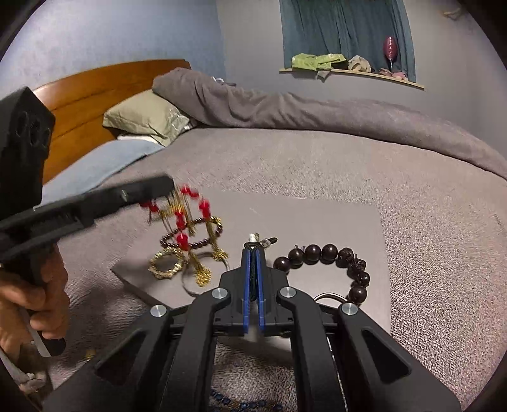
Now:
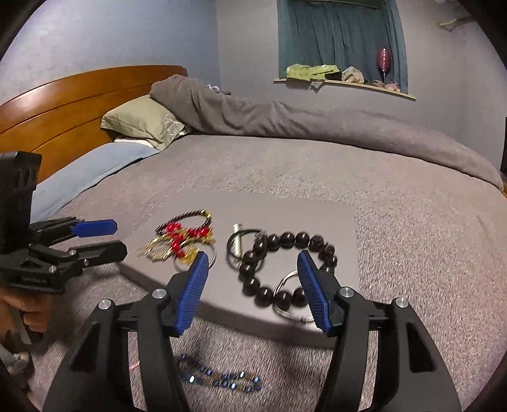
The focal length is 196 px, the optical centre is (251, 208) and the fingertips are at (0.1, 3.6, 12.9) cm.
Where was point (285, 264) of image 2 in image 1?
[311, 282]
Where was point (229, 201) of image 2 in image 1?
[243, 203]
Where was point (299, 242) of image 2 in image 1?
[326, 256]
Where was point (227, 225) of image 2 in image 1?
[242, 234]
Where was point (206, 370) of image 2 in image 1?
[223, 399]
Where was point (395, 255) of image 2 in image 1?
[422, 263]
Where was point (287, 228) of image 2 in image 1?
[311, 239]
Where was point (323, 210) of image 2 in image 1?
[347, 214]
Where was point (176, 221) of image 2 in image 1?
[183, 229]
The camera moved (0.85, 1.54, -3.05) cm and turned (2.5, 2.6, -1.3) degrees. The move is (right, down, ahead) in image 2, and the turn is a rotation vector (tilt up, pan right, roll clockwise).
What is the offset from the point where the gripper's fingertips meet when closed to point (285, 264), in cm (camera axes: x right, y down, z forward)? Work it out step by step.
In image 1: (311, 282)
Lens distortion: too large to triangulate
Depth ~ 17.2 cm
Right of the camera ~ 3.2 cm
Down from the camera ~ 5.1 cm
From the fingertips = (right, down, depth) - fingertips = (3.2, 5.1, 17.2) - (0.1, 3.6, 12.9) = (3.1, 1.5, 4.3) cm
Between the fingers? no
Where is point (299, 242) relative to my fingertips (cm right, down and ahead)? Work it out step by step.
In image 1: (326, 256)
Lens distortion: too large to triangulate
Depth ~ 18.4 cm
Right of the camera ~ 4.7 cm
Down from the camera ~ 3.3 cm
From the fingertips = (right, down, depth) - fingertips = (4.7, 3.3, 18.4) - (0.1, 3.6, 12.9) = (4.6, -0.3, 5.5) cm
Between the fingers? no
